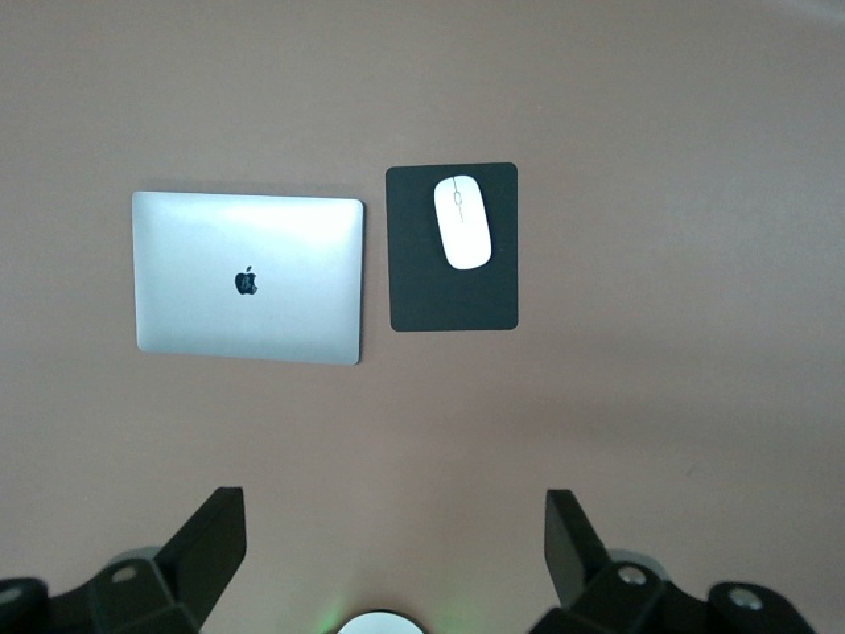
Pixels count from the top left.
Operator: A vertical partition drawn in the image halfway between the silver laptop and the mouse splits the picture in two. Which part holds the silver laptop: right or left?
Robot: left
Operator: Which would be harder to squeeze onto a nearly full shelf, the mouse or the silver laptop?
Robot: the silver laptop
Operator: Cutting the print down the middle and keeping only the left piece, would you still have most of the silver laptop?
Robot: yes
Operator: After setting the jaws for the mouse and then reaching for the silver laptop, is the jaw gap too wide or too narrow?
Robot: too narrow
